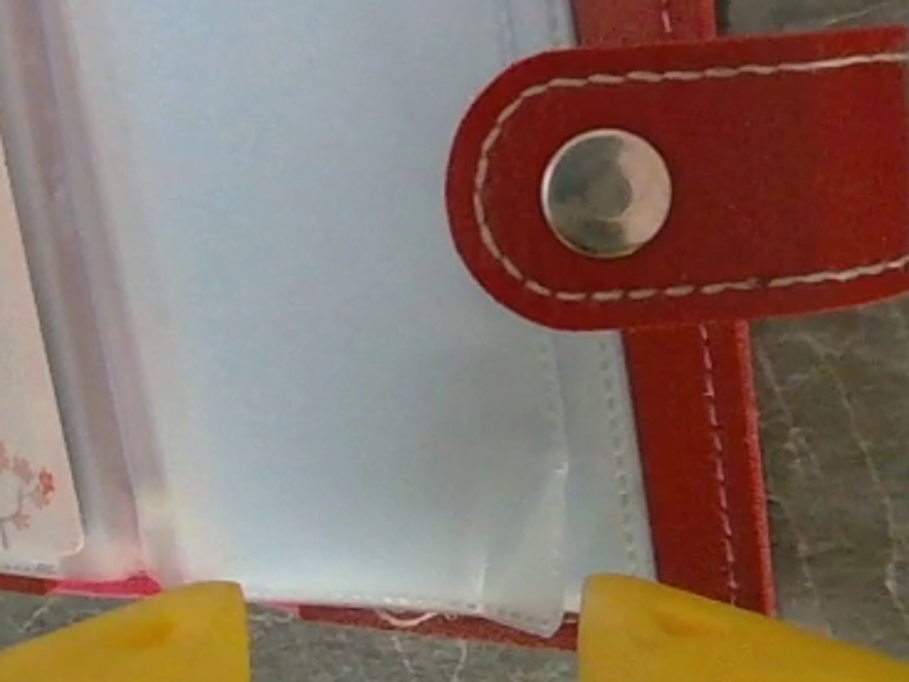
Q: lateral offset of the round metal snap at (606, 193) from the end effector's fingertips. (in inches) For the round metal snap at (606, 193): 0.6 inches right.
